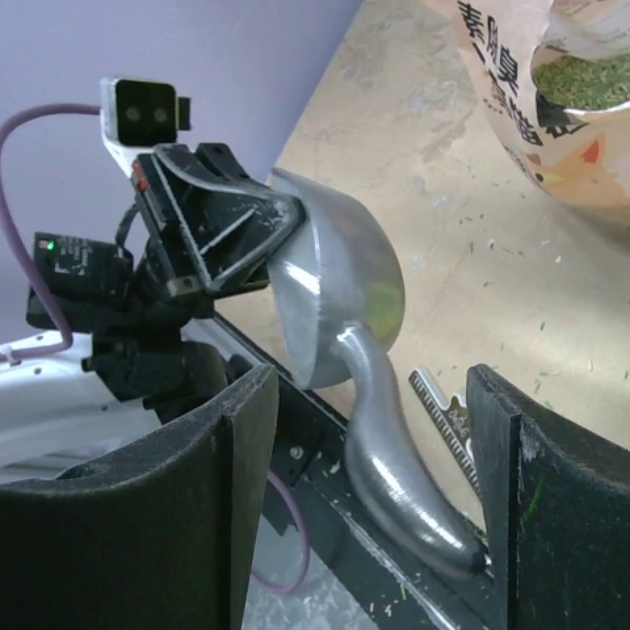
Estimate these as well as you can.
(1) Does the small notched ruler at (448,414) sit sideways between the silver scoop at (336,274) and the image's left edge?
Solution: no
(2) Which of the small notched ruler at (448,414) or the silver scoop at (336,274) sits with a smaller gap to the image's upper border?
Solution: the silver scoop
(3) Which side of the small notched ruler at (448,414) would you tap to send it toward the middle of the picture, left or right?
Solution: right
